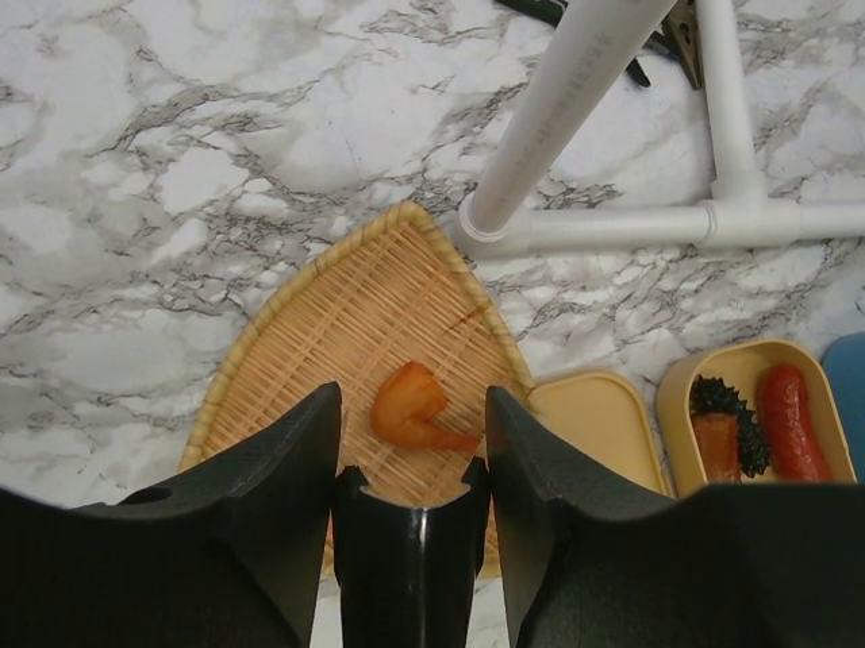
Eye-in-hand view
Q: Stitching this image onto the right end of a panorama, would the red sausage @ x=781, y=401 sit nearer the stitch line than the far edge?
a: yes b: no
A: b
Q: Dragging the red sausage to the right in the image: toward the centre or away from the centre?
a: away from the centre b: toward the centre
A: a
